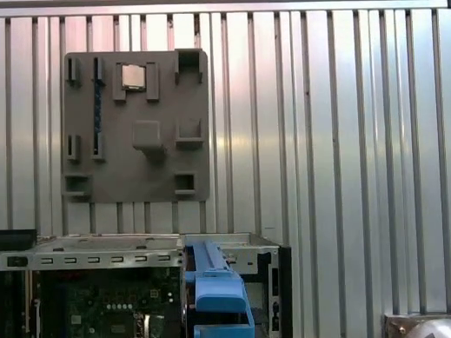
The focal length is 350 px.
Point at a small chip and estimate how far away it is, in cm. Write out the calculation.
Location: (133, 76)
Endpoints: (133, 64), (133, 89)
Apparent size = 89 − 64 = 25 px
Physical size ≈ 3.6 cm
Distance = focal length × physical size ÷ apparent size = 350 × 3.6 ÷ 25 = 50.4 cm
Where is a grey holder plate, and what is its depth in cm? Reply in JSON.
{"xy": [136, 127], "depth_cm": 35.6}
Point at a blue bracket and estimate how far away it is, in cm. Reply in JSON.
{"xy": [221, 314], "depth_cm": 12.4}
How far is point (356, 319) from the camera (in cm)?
49.9
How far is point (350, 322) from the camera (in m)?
0.50
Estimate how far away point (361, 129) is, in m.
0.51
